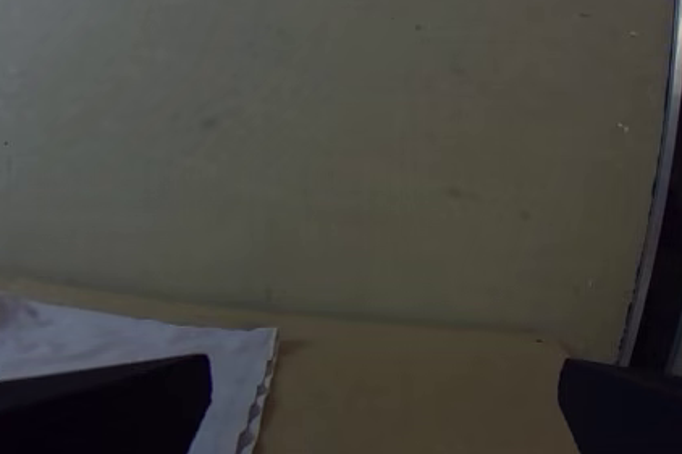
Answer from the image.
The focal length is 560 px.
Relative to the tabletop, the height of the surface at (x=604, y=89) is 0.272 m.
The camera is 0.209 m above the tabletop.
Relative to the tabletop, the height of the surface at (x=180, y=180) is 0.120 m.
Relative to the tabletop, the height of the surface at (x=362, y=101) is 0.218 m.
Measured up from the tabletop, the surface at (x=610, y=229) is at 0.121 m.
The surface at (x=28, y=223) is 0.056 m above the tabletop.
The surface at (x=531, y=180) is 0.161 m above the tabletop.
